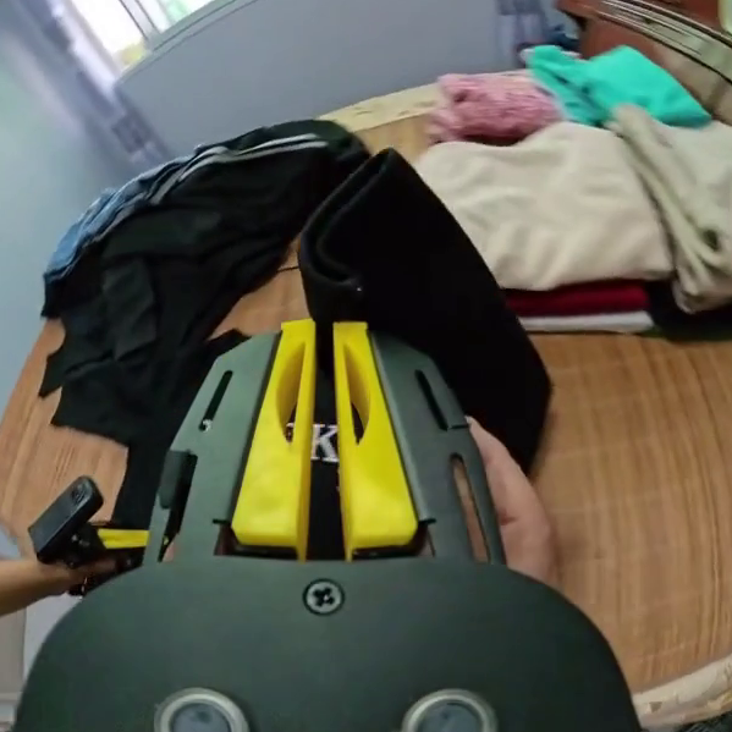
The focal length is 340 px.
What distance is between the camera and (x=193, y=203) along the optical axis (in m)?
0.649

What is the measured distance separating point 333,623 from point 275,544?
0.021m

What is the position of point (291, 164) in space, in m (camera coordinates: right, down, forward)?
(-0.165, -0.460, 0.680)

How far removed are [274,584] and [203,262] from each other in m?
0.693

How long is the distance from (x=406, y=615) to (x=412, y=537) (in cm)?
1.9

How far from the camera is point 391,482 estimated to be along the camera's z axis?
7.1cm

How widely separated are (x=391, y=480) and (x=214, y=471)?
39 mm

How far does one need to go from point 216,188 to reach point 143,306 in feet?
1.030

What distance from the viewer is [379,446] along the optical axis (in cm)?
7.8

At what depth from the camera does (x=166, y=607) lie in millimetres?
41

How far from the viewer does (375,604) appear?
0.047 meters

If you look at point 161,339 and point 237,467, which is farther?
point 161,339

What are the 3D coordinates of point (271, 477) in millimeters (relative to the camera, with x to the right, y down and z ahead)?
(-20, 24, 69)

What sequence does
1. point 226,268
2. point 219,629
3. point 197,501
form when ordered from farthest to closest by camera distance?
1. point 226,268
2. point 197,501
3. point 219,629

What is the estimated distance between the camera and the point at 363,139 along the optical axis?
89.6cm

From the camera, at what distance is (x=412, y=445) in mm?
78

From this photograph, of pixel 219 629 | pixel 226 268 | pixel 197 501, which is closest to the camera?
pixel 219 629

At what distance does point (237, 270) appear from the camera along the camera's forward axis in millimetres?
626

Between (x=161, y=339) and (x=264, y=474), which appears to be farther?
(x=161, y=339)

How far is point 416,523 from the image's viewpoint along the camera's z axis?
6.5 centimetres

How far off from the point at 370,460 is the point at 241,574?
37 millimetres

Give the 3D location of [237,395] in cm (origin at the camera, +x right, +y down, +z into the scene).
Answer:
(-3.3, 0.8, 8.5)

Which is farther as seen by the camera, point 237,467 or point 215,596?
point 237,467
